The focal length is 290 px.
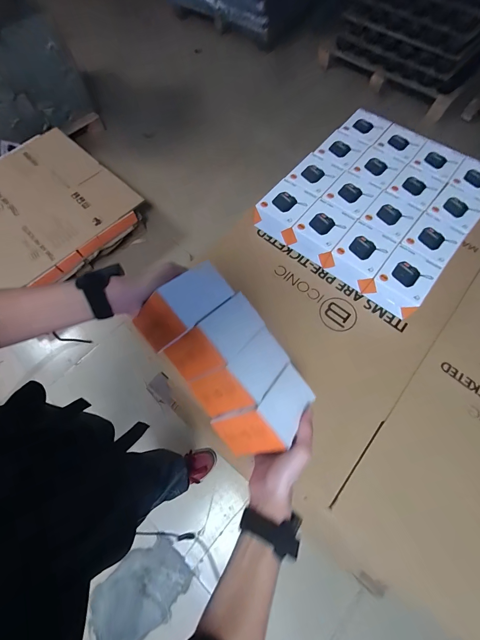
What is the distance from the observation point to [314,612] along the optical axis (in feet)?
3.309

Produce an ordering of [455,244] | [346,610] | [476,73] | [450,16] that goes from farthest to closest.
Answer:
1. [476,73]
2. [450,16]
3. [346,610]
4. [455,244]

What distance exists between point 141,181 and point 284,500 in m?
2.075

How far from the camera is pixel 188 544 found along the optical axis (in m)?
1.073

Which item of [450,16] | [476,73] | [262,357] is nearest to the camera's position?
[262,357]

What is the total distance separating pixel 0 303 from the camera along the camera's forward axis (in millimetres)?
308

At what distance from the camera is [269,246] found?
2.191ft

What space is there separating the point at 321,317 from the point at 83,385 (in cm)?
115.7

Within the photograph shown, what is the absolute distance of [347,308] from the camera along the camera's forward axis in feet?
1.961

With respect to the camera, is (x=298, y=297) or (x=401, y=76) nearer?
(x=298, y=297)

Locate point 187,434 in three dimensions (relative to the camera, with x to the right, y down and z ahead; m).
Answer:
(-0.225, 0.489, 1.223)

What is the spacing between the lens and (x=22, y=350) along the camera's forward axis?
54.27 inches

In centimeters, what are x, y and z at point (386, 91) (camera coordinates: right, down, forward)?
(99.5, -155.5, 194.2)

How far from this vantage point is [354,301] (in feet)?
1.986

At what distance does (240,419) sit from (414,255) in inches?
18.78

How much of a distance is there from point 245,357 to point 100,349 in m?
1.186

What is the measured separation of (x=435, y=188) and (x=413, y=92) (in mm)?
1846

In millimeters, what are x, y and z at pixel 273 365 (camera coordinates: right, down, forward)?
(45, 63, 391)

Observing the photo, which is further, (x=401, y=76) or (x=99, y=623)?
(x=401, y=76)

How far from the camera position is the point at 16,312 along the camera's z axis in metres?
0.316

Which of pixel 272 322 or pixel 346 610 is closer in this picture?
pixel 272 322

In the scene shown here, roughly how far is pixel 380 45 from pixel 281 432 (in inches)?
96.38

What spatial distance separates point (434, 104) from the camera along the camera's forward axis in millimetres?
1820
